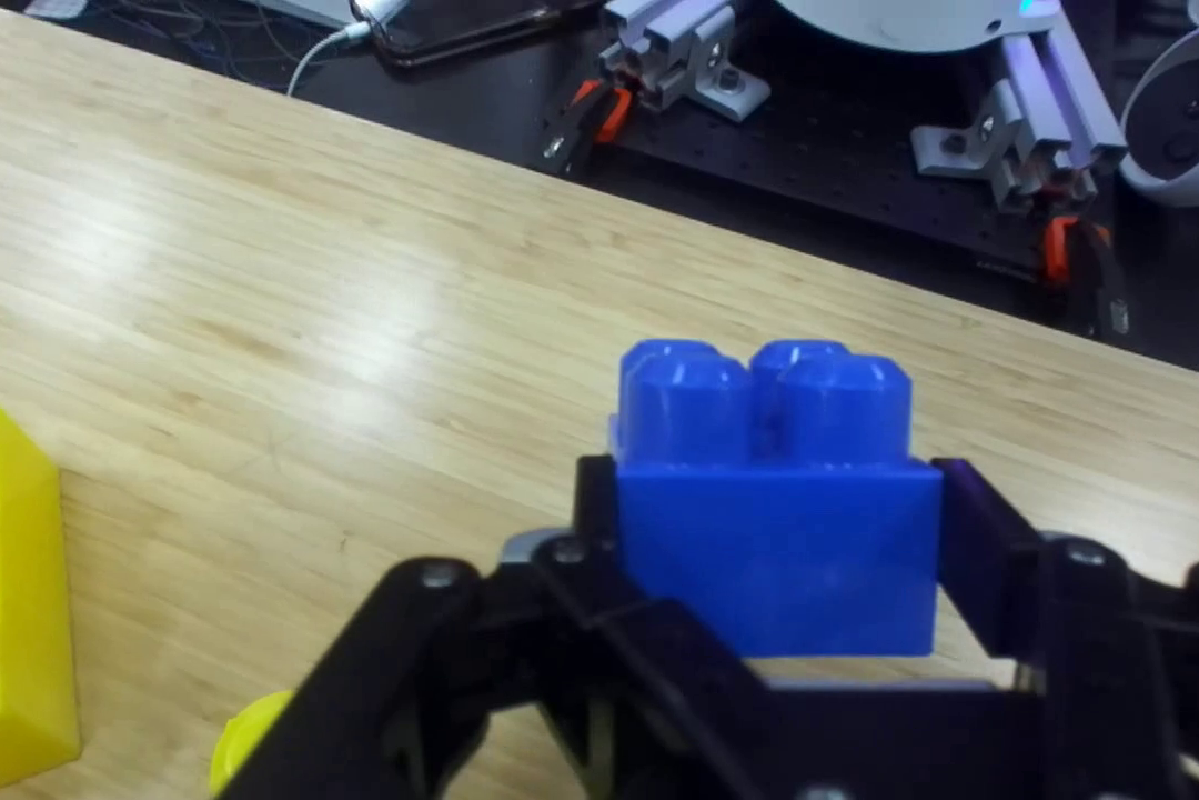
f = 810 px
Is the breadth of the block at (778, 496) smaller than 4.7 cm? no
